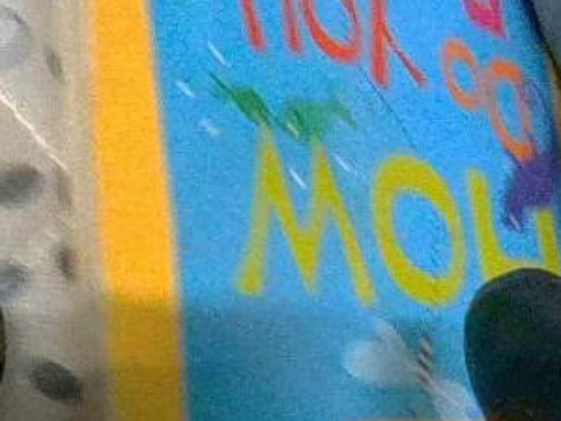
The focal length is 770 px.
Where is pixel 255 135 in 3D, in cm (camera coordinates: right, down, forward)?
(-0.4, -1.2, 12.6)

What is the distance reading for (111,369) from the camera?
102 mm

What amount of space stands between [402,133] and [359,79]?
0.014 metres

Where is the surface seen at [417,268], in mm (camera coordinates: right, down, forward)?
(25, 11, 144)

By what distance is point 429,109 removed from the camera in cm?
16.2

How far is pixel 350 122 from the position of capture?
0.467 ft

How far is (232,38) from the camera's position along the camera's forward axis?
0.424 ft

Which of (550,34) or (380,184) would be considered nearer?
(380,184)

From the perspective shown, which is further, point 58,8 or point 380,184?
point 380,184

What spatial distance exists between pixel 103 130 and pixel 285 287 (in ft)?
0.121

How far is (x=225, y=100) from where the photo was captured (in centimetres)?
12.5

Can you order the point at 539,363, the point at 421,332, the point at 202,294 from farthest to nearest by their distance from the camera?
1. the point at 421,332
2. the point at 202,294
3. the point at 539,363

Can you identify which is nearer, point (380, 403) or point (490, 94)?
point (380, 403)

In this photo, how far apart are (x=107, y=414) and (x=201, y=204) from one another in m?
0.035

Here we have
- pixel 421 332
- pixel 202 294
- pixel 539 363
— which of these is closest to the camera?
pixel 539 363

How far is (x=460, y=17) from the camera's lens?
0.600 feet

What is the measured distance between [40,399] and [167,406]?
0.058 ft

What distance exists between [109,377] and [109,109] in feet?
0.131

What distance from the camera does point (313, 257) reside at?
4.96 inches

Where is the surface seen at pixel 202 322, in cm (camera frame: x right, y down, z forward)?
(-1.1, 1.6, 11.0)

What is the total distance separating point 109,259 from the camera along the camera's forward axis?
107 millimetres

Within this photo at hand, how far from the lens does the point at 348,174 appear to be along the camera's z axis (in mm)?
138

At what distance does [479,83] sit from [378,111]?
0.043 metres
